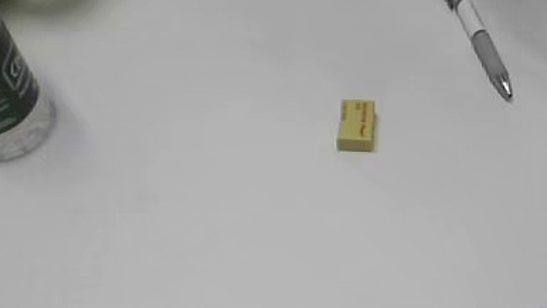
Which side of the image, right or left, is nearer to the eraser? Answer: Right
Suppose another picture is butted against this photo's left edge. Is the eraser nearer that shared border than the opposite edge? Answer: No
